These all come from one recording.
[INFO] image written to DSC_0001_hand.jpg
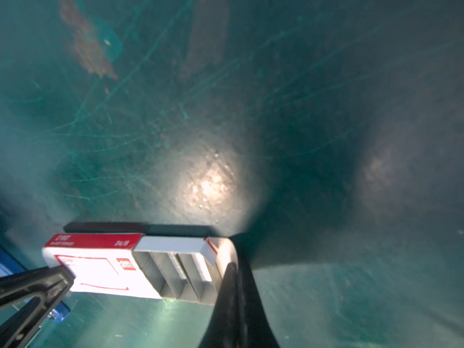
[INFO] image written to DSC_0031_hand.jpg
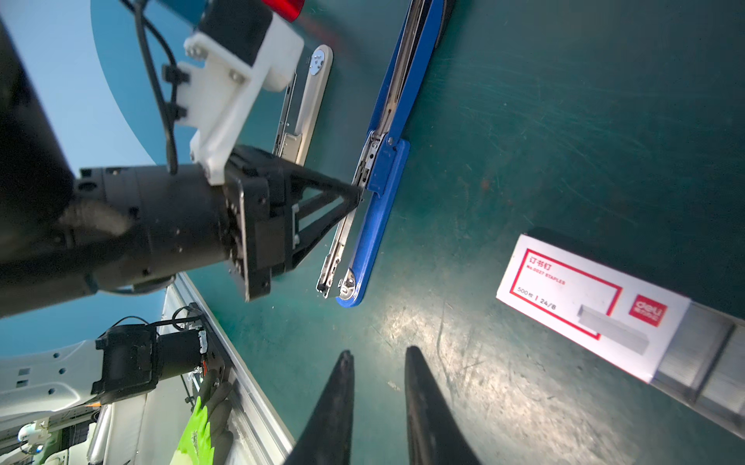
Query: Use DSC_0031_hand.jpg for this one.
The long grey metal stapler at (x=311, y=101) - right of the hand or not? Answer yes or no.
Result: no
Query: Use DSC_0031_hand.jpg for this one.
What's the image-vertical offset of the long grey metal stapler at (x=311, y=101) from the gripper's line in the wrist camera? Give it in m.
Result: 0.059 m up
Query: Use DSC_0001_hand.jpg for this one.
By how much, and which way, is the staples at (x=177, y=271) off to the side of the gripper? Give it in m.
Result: 0.029 m left
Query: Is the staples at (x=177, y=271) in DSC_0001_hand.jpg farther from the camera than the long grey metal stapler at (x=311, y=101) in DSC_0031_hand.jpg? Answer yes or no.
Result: no
